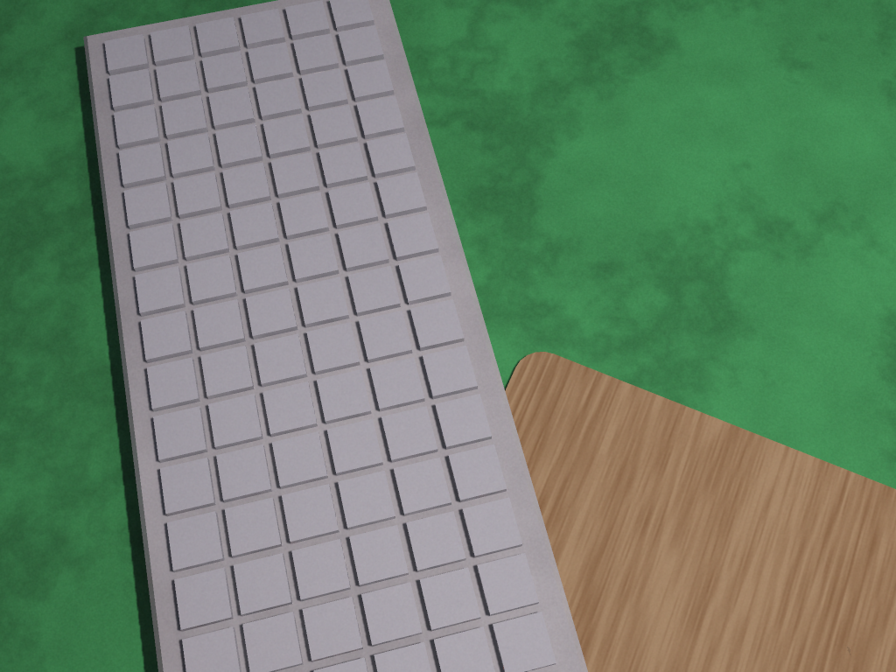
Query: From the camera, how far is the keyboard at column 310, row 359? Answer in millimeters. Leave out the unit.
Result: 348
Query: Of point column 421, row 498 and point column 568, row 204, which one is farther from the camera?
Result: point column 568, row 204
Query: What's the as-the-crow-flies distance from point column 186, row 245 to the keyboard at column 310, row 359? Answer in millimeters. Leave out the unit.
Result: 66
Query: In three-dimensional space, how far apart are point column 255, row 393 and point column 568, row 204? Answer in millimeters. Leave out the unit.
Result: 147
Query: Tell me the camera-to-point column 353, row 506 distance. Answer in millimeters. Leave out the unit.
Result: 322
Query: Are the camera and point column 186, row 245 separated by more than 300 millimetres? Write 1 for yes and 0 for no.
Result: 1
